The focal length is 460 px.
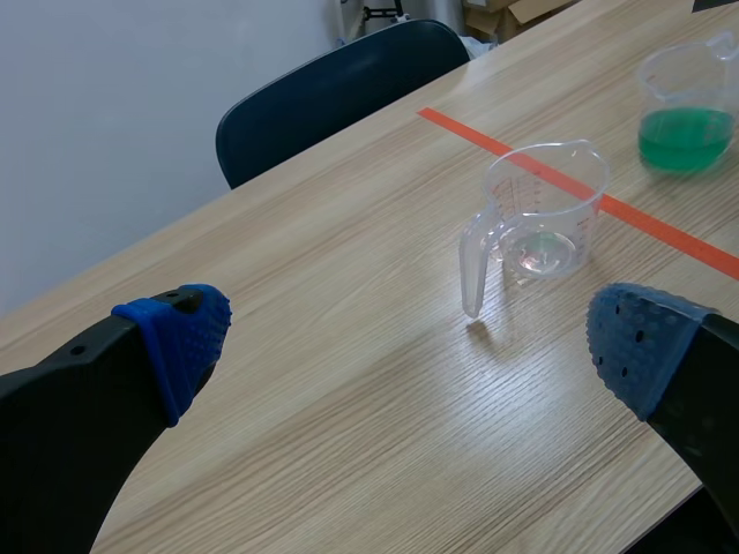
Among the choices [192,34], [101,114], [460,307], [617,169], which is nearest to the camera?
[460,307]

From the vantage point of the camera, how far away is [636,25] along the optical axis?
64.2 centimetres

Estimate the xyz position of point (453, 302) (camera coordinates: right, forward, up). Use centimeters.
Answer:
(7.1, 40.2, -1.5)

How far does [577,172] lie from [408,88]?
16.97 inches

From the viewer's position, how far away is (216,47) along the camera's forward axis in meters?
1.127

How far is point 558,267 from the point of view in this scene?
375mm

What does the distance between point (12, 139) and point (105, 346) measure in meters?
0.744

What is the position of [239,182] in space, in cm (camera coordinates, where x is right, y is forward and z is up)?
(-19.4, 65.9, 15.0)

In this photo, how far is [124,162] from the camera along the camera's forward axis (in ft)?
2.652

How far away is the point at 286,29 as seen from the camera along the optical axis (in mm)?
1525

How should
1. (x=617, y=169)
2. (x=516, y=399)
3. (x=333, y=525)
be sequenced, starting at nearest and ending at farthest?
(x=333, y=525), (x=516, y=399), (x=617, y=169)

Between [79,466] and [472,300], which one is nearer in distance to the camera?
[79,466]

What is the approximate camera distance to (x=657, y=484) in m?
0.268

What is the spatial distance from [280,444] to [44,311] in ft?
1.366

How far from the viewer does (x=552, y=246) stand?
0.355m

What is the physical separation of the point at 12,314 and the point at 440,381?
570 mm

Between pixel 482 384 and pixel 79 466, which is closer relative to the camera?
pixel 79 466

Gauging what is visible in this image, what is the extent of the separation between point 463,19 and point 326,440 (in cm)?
242.2

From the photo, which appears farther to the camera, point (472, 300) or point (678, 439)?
point (472, 300)

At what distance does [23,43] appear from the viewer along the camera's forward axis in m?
0.653

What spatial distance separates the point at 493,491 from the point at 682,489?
4.26 inches

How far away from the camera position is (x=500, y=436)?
312mm

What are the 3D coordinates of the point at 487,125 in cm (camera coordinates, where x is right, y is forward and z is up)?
(14.7, 57.8, 20.6)
